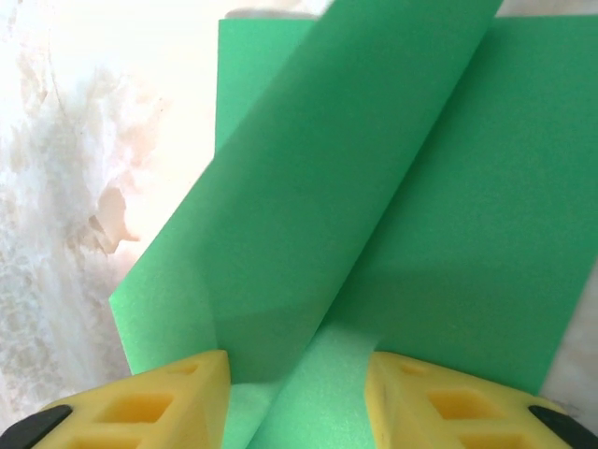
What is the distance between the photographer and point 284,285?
0.277ft

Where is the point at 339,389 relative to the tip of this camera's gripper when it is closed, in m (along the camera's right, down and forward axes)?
(0.010, 0.006, 0.001)

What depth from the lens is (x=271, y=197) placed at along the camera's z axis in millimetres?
80

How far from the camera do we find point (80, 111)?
6.26 inches

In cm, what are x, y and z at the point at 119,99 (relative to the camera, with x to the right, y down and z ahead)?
(-6.9, -4.9, 13.9)

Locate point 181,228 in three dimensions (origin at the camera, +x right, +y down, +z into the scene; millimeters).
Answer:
(-27, 0, 85)

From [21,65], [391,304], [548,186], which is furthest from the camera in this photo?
[21,65]

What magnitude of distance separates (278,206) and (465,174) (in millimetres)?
38

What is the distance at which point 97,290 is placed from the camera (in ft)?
0.61

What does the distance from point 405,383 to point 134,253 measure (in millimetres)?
125

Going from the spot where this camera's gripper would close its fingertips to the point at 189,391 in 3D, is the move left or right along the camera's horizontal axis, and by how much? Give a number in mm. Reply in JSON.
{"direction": "left", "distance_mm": 21}

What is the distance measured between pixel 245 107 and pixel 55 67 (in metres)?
0.12

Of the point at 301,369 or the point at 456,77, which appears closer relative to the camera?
the point at 456,77

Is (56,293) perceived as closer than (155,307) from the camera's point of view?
No

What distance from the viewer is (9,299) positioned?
0.30 m

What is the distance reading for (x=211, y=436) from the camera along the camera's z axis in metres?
0.08

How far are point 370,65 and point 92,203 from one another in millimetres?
151

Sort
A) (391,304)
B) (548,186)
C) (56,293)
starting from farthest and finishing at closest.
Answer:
(56,293), (391,304), (548,186)

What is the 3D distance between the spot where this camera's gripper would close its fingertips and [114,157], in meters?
0.12

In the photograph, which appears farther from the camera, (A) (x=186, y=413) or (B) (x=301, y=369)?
(B) (x=301, y=369)

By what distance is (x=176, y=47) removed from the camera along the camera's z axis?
114 millimetres

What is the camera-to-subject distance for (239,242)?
83mm

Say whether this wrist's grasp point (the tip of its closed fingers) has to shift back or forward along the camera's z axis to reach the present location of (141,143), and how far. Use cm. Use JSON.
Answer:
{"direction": "forward", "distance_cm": 4.2}

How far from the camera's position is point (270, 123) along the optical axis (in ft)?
0.26

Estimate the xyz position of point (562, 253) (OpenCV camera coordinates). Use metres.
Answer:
(0.046, 0.004, 0.063)

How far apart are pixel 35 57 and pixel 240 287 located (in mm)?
175

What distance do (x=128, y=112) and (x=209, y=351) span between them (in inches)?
3.84
